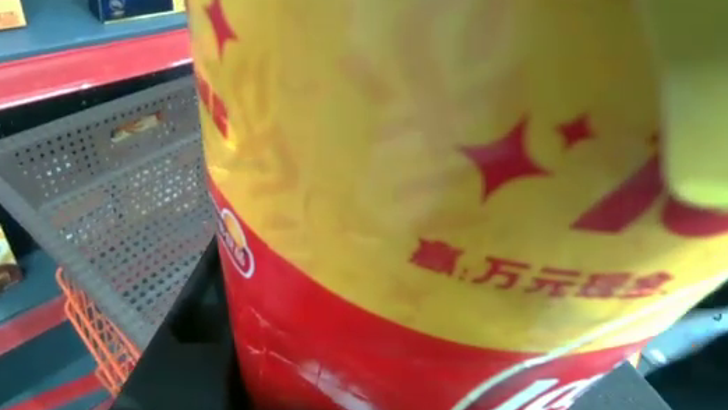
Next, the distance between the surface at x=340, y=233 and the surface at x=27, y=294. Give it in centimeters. Around 80.8 centimeters.
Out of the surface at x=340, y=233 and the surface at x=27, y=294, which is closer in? The closer one is the surface at x=340, y=233.
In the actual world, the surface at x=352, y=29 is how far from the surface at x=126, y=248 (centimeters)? I get 49.9 centimeters.
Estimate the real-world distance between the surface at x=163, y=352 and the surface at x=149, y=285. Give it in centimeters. Somewhere around 41.6 centimeters.
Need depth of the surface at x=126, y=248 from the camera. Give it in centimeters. It's roughly 46.6 centimeters from the lens.
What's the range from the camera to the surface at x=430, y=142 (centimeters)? The camera is 4.2 centimeters from the surface at x=430, y=142.
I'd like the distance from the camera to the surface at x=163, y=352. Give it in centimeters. Somewhere near 7.8 centimeters.
